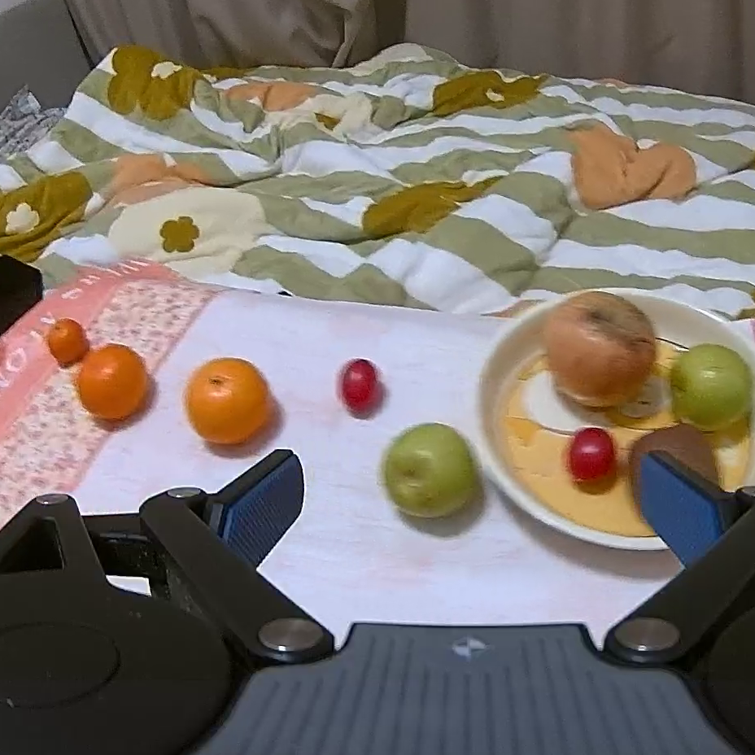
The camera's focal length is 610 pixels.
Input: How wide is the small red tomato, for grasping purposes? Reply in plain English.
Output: For the small red tomato, the width is 2.8 cm.
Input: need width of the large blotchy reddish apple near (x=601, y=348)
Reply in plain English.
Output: The breadth of the large blotchy reddish apple near (x=601, y=348) is about 6.7 cm.
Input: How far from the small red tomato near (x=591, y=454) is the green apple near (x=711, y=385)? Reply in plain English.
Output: Taking depth into account, the green apple near (x=711, y=385) and the small red tomato are 8.3 cm apart.
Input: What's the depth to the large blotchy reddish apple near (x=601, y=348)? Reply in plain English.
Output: Measured from the camera, the large blotchy reddish apple near (x=601, y=348) is 34.4 cm away.
